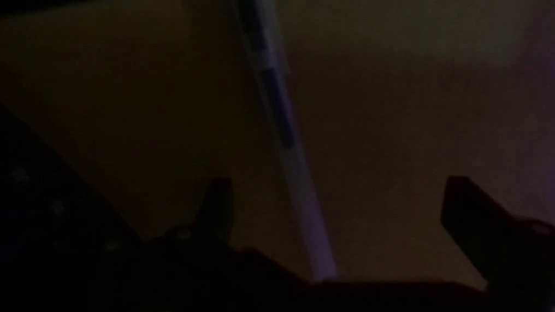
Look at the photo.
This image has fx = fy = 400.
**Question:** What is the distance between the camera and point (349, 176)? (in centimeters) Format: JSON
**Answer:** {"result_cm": 17.5}

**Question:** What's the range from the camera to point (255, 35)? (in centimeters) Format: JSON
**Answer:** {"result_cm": 14.3}

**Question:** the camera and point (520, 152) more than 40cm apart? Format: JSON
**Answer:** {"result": false}

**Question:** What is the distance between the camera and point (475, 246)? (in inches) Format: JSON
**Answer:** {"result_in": 5.5}

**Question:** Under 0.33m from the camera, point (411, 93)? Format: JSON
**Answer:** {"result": true}

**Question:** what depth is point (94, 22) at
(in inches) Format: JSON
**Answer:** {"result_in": 5.0}

